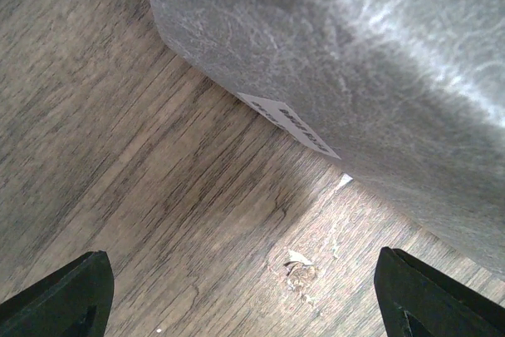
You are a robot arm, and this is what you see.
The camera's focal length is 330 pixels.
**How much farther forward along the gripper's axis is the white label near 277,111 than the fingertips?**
0.007 metres

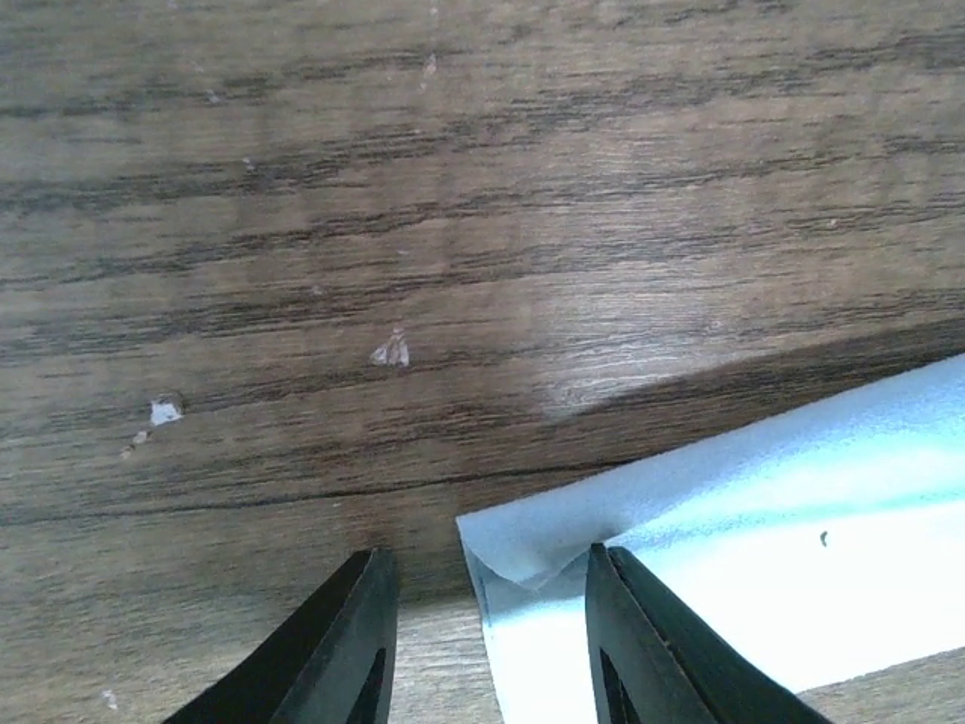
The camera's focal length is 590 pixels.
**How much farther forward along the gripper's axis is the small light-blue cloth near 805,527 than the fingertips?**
0.010 metres

